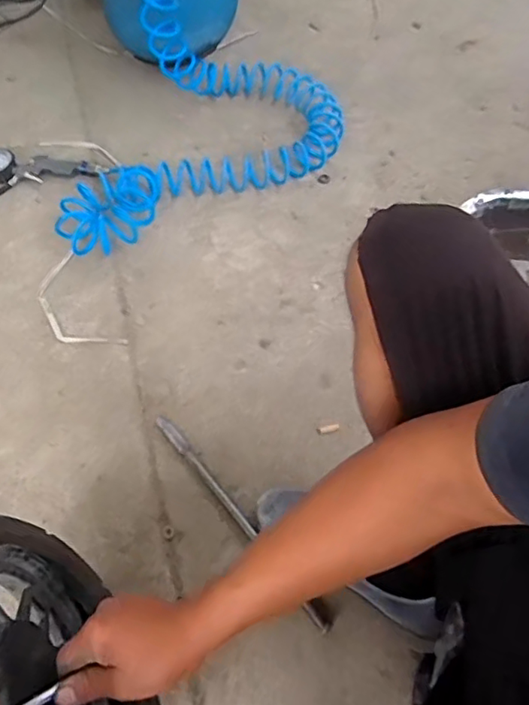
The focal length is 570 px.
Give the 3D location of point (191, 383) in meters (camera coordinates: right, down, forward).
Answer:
(-0.116, 0.047, 0.890)

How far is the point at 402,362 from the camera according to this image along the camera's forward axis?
478mm

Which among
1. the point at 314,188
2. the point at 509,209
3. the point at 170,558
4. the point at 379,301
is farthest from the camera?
the point at 314,188

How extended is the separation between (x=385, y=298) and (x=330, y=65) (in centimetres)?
87.6

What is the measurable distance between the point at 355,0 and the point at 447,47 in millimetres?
234

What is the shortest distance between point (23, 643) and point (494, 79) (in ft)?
3.956

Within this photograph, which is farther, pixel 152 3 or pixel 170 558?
pixel 152 3

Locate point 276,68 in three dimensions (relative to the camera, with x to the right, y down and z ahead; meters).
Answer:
(0.021, -0.566, 1.124)

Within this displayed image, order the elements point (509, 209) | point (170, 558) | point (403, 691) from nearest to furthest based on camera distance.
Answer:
point (403, 691) < point (170, 558) < point (509, 209)

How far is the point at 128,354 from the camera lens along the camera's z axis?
916 millimetres

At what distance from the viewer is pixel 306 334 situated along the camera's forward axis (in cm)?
93.0

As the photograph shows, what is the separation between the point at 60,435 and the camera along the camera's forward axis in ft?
2.808

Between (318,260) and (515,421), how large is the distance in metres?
0.682

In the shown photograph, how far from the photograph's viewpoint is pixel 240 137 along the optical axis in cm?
111.8

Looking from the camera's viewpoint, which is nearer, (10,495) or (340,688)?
(340,688)

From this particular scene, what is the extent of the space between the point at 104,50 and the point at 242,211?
1.733ft

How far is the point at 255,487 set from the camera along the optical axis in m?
0.821

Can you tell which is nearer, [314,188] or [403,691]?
[403,691]

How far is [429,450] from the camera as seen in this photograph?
0.400 meters

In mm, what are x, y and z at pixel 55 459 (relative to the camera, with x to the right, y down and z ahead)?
(-312, 158, 839)

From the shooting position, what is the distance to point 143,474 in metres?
0.826

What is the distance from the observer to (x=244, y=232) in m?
1.024

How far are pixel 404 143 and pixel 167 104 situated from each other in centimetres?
47.4
